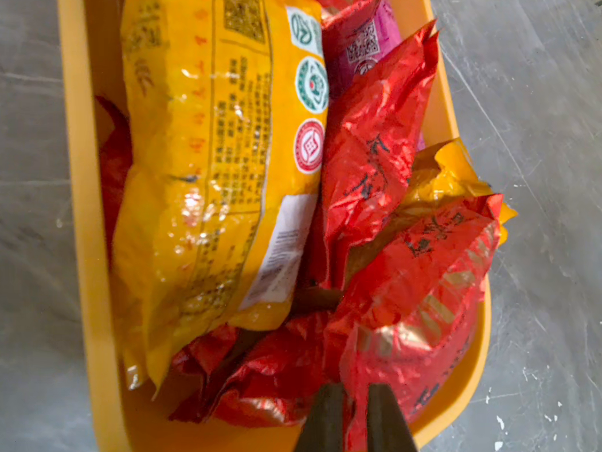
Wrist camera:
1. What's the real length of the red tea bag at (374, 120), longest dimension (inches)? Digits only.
3.2
